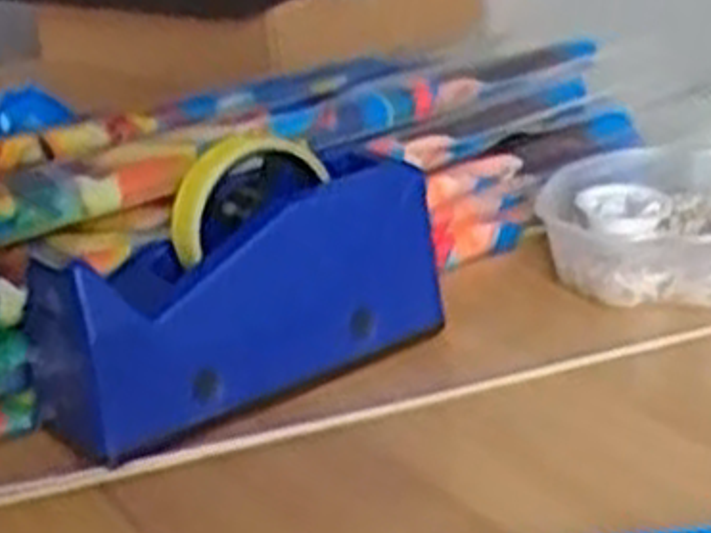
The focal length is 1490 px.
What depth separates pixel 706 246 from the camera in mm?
804

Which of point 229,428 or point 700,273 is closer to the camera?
point 229,428

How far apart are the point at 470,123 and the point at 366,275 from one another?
0.182 meters

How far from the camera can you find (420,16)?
1514 mm

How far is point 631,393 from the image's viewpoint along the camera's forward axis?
0.736m

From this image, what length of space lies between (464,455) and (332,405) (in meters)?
0.087

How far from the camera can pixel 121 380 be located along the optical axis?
708 millimetres

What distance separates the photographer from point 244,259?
2.464 ft

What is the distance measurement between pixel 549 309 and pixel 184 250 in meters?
0.222

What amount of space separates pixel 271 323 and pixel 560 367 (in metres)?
0.150

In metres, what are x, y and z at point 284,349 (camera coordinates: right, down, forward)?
(-0.036, 0.042, 0.766)

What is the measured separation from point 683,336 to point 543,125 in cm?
24.1

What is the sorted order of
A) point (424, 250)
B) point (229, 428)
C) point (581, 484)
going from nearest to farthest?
point (581, 484)
point (229, 428)
point (424, 250)

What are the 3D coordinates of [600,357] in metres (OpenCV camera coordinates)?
(0.126, 0.047, 0.764)

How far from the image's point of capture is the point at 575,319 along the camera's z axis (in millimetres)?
834

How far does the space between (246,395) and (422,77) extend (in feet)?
1.006

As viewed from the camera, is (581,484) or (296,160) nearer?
(581,484)

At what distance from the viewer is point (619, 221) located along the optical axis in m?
0.828

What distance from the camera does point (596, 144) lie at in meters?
0.986

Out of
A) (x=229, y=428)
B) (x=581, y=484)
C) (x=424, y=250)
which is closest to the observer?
(x=581, y=484)

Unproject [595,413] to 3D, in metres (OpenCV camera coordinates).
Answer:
(0.117, 0.071, 0.721)

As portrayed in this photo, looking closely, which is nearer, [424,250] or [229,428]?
[229,428]

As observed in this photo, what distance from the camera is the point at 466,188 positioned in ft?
3.030
